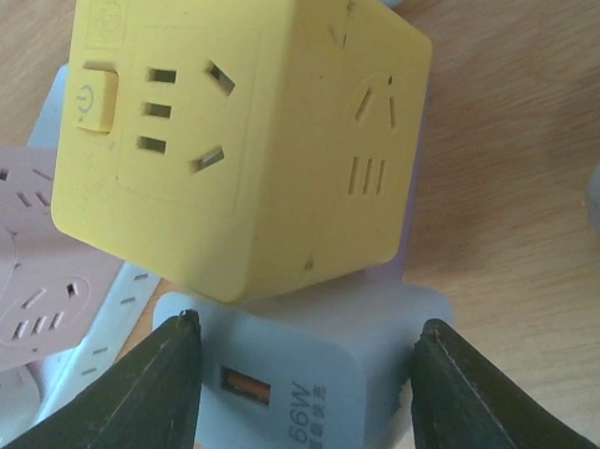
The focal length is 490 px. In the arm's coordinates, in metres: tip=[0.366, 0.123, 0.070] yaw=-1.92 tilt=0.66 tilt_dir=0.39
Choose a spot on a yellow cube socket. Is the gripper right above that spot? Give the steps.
Yellow cube socket: at (247, 90)
Going straight down, the gripper lands at: (308, 346)
Offset right in the picture ~ 0.003 m
Offset up in the picture ~ 0.046 m
Picture right, in the arm's axes = (cos(yaw), sin(yaw)) = (cos(-1.92), sin(-1.92)) = (-0.342, -0.940)
Picture up, in the arm's axes = (-sin(yaw), cos(yaw)) = (0.940, -0.342)
Move = offset right * picture right + offset up * picture up = 0.003 * (-0.342, -0.940) + 0.046 * (0.940, -0.342) = (0.042, -0.019) m
Goal = tip + move = (0.366, 0.123) + (0.042, -0.019) = (0.408, 0.104) m
Distance to move = sqrt(0.042**2 + (-0.019)**2) = 0.046 m
Lined up (within 0.02 m)? 0.046 >= 0.02, so no
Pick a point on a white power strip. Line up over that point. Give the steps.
White power strip: at (64, 374)
Going straight down, the gripper lands at: (308, 346)
Offset right in the picture ~ -0.134 m
Offset up in the picture ~ -0.044 m
Picture right, in the arm's axes = (cos(yaw), sin(yaw)) = (cos(-1.92), sin(-1.92)) = (-0.342, -0.940)
Picture up, in the arm's axes = (-sin(yaw), cos(yaw)) = (0.940, -0.342)
Move = offset right * picture right + offset up * picture up = -0.134 * (-0.342, -0.940) + (-0.044) * (0.940, -0.342) = (0.004, 0.141) m
Goal = tip + move = (0.366, 0.123) + (0.004, 0.141) = (0.370, 0.264) m
Distance to move = sqrt(0.004**2 + 0.141**2) = 0.141 m
Lined up before moving (within 0.02 m)? 0.141 >= 0.02, so no
